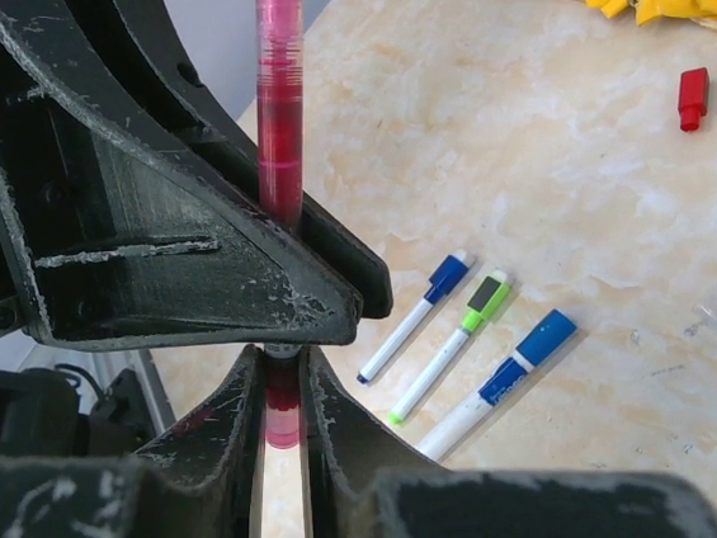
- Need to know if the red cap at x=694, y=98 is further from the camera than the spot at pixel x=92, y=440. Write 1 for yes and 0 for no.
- 0
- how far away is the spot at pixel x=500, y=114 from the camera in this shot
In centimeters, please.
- approx. 40.8 centimeters
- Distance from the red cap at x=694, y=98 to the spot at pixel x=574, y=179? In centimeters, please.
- approx. 7.2 centimeters
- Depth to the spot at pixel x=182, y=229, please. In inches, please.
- approx. 4.8 inches
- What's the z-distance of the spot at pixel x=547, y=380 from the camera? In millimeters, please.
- approx. 310 millimeters
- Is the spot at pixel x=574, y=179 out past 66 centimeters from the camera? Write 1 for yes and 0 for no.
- 0
